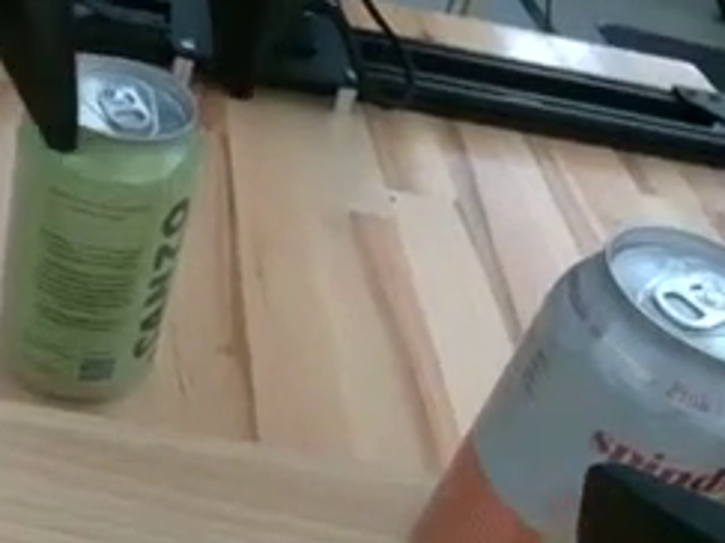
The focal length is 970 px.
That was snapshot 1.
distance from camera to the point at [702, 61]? 143.3 inches
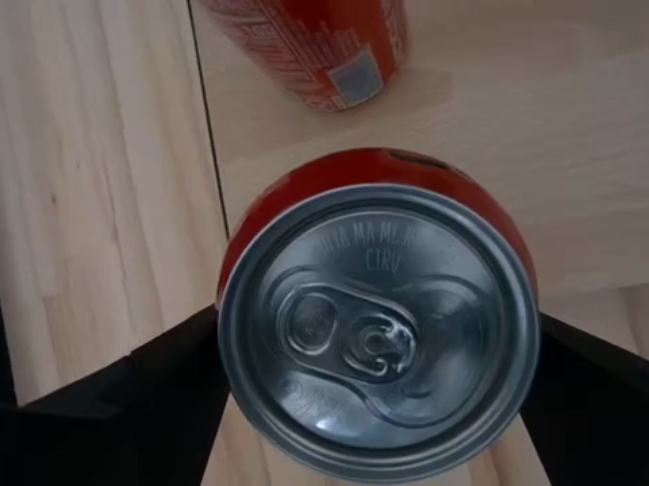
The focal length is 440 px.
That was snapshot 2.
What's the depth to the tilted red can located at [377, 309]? 3.2 inches
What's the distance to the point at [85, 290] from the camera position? 11.2 inches
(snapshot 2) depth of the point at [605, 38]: 6.8 inches
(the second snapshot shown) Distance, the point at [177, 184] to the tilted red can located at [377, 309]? 8.6 inches
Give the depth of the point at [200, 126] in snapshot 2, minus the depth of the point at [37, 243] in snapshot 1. -2.3 inches
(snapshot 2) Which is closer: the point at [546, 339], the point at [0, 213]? The point at [546, 339]
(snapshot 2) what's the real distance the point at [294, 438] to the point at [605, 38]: 7.5 inches
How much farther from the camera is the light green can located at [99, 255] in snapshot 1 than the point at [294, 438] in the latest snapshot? 9.3 inches
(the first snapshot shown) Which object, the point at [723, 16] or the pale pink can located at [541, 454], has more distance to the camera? The point at [723, 16]
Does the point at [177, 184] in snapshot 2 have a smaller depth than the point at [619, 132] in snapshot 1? Yes
